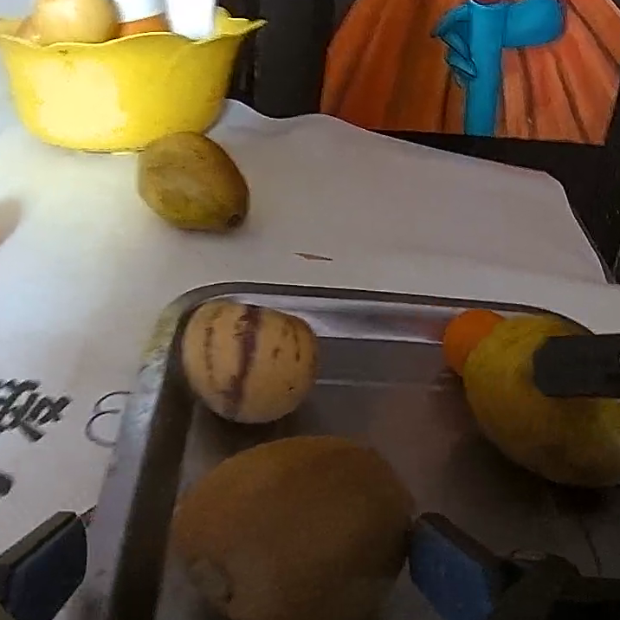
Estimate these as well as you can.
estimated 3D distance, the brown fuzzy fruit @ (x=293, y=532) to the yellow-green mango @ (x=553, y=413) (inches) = 3.8
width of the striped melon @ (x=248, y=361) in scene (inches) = 1.8
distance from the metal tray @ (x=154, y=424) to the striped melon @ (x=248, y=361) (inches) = 1.5
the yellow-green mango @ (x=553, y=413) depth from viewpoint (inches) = 7.3
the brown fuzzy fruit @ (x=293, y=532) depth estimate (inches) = 5.8
